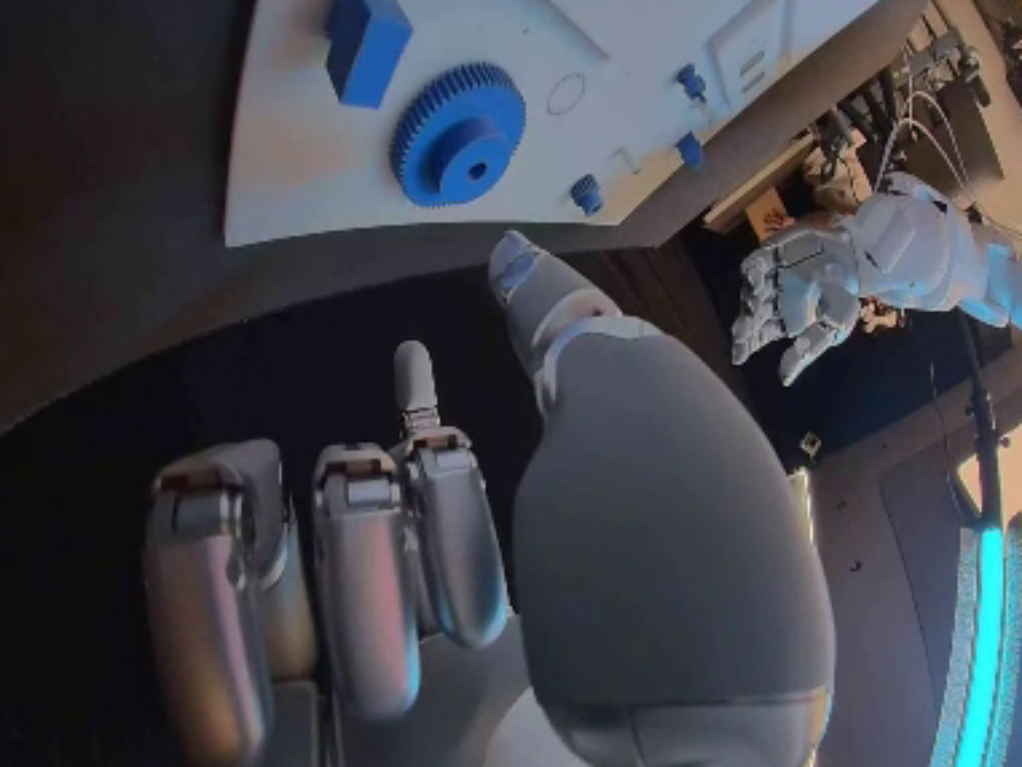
Between the gear and the blue block, how far is it?
around 6.3 centimeters
farther from camera: the blue block or the gear?
the gear
How wide does the hand have to open to take the gear?
around 5.5 centimeters
